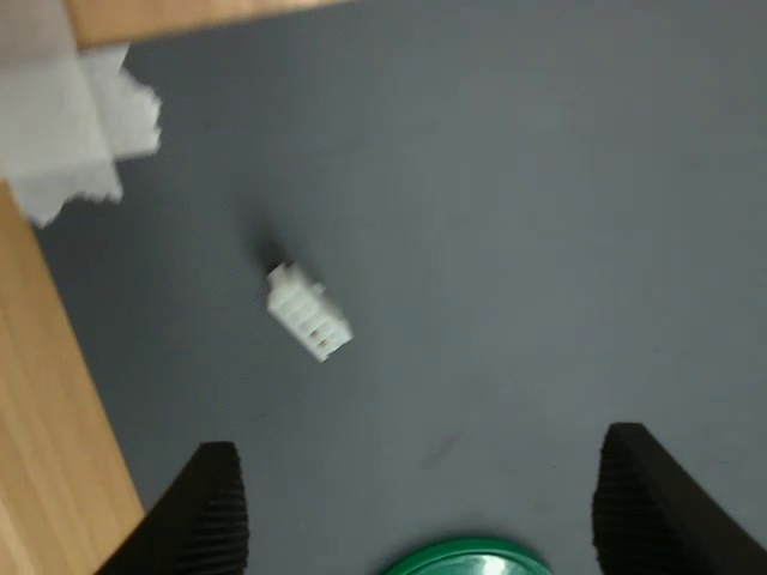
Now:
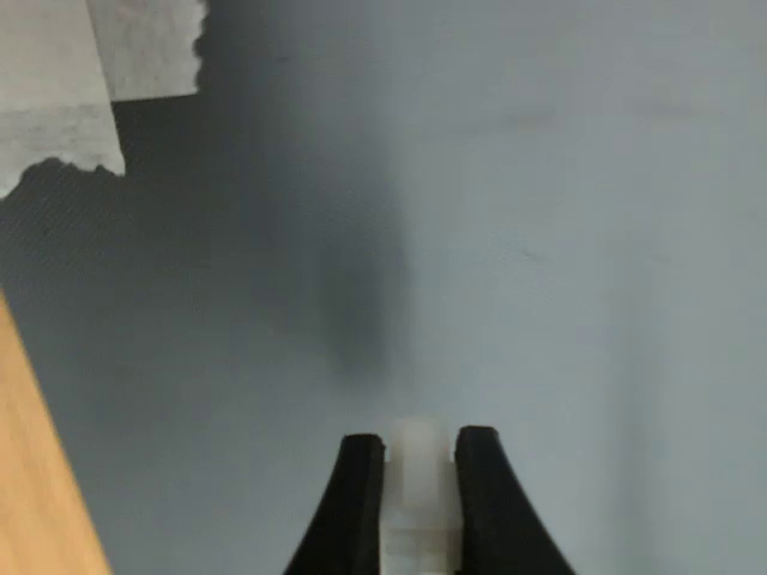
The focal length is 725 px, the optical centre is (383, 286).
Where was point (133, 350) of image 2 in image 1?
[134, 309]
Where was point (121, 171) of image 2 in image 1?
[119, 198]
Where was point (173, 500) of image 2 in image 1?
[166, 413]
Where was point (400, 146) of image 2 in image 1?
[281, 166]
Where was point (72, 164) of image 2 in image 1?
[91, 196]
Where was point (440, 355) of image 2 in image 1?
[326, 295]
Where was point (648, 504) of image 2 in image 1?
[480, 388]
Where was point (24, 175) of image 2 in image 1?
[64, 205]
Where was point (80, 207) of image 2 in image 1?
[97, 220]
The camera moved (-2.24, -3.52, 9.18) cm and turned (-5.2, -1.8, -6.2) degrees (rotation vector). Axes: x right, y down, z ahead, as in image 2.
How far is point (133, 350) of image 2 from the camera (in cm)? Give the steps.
Same point in image 1: (134, 309)
Lens distortion: small
Corrected for the turn = (134, 309) rotated by (5.2, 1.8, 6.2) degrees = (161, 218)
Parallax in y = 218 − 350 = -132 px
Pixels from centre = 218 − 286 = -68 px
Depth = (focal length × move down − pixels from centre × move ahead) ÷ parallax = (725 × (-3.52) − (-68) × 9.18) ÷ (-132) = (-2552 − (-624.24)) ÷ (-132) = -1927.76 ÷ (-132) = 14.6 cm
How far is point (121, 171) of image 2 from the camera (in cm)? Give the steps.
Same point in image 1: (119, 198)
Lens distortion: small
Corrected for the turn = (119, 198) rotated by (5.2, 1.8, 6.2) degrees = (155, 105)
Parallax in y = 105 − 171 = -66 px
Pixels from centre = 105 − 286 = -181 px
Depth = (focal length × move down − pixels from centre × move ahead) ÷ parallax = (725 × (-3.52) − (-181) × 9.18) ÷ (-66) = (-2552 − (-1661.58)) ÷ (-66) = -890.42 ÷ (-66) = 13.5 cm
